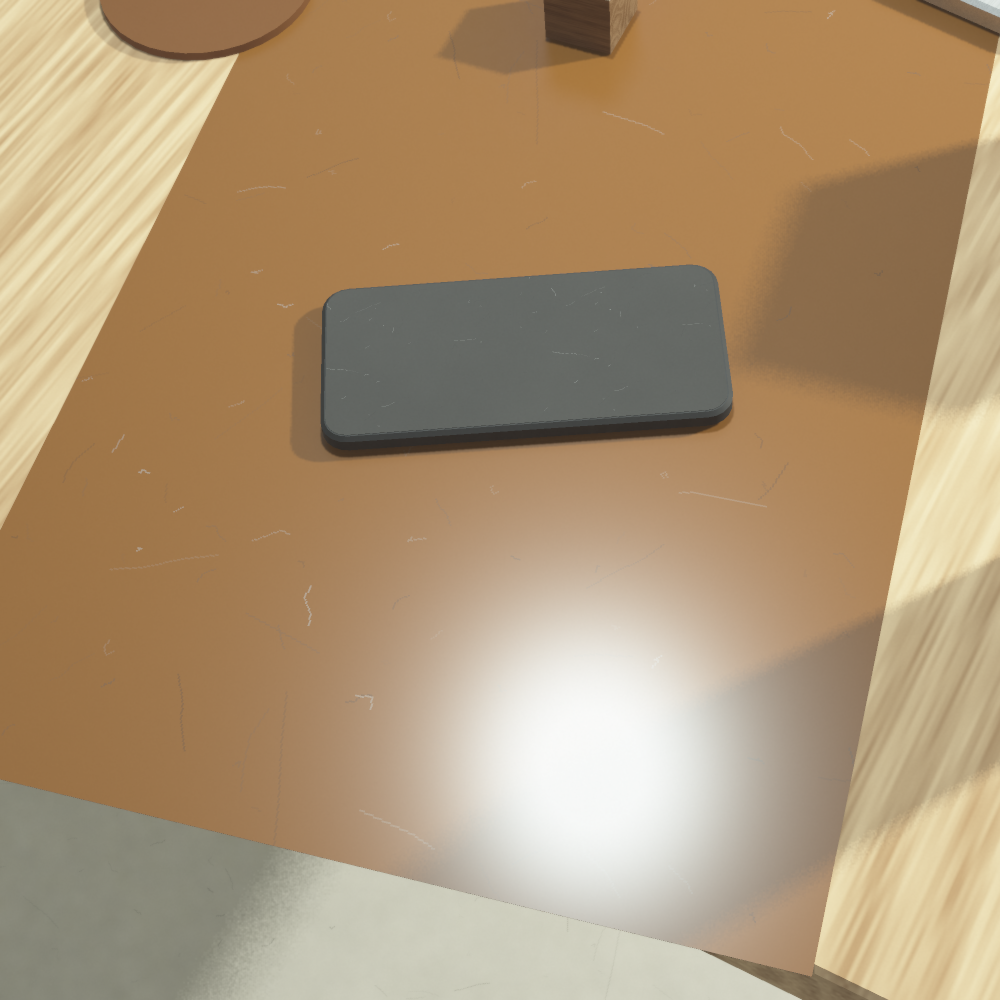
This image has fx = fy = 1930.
Q: Would you say the spot at pixel (462, 327) is behind the spot at pixel (899, 770), depth-wise, from the camera's view?
A: Yep.
Q: From where this photo was taken, how far away is the phone at pixel (523, 358)? Answer in a sentence.
A: The range from the camera to the phone at pixel (523, 358) is 0.707 m.
Q: I'm checking: the spot at pixel (966, 272) further than 2 m from the camera?
A: Nope.
Q: how far between the spot at pixel (715, 281) and the phone at pixel (523, 358)
Answer in a sentence.
A: The spot at pixel (715, 281) and the phone at pixel (523, 358) sit about 0.080 m from each other.
